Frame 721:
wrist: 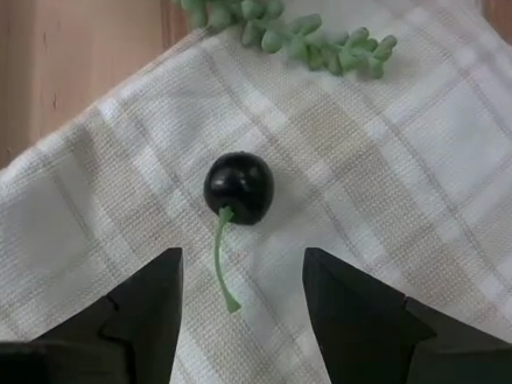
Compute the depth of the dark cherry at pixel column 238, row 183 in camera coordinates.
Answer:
12.5 cm
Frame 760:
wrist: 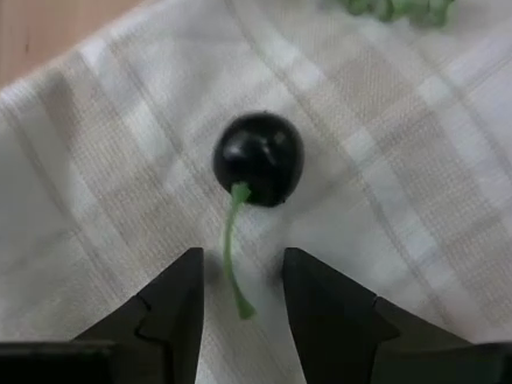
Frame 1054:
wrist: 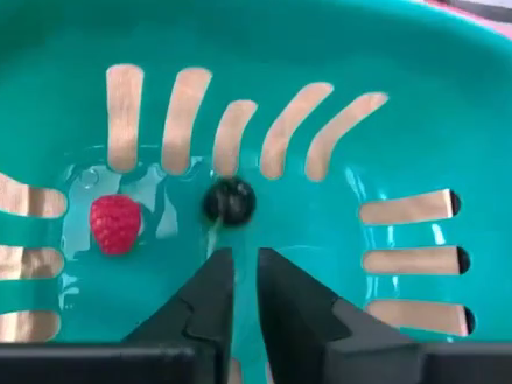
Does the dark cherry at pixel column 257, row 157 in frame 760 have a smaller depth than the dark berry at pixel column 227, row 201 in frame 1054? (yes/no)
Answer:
Yes
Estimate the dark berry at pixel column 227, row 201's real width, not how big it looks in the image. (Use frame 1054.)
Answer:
2.7 cm
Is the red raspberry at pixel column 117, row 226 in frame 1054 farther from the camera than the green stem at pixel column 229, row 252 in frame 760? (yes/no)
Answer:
Yes
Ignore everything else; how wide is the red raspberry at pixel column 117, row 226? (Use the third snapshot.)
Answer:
2.3 cm
